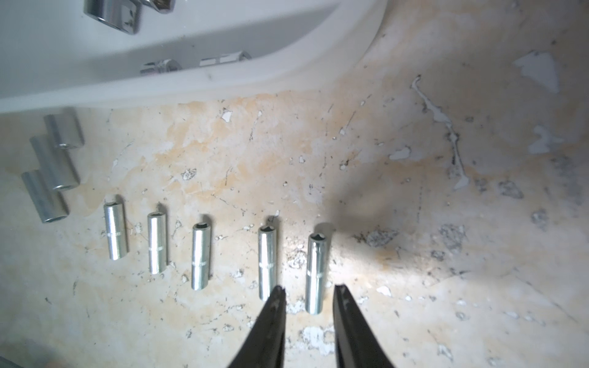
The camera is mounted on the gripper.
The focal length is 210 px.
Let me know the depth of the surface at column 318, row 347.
approximately 0.144 m
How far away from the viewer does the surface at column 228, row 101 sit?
approximately 0.135 m
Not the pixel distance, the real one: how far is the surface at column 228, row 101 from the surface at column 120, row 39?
approximately 0.100 m
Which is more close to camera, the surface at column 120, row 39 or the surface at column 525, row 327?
the surface at column 525, row 327
